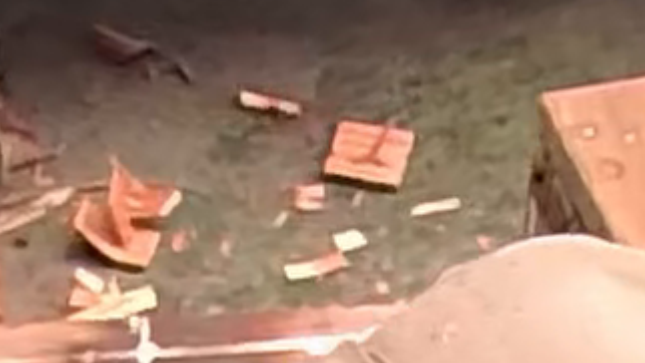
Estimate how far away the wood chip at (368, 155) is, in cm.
113.6
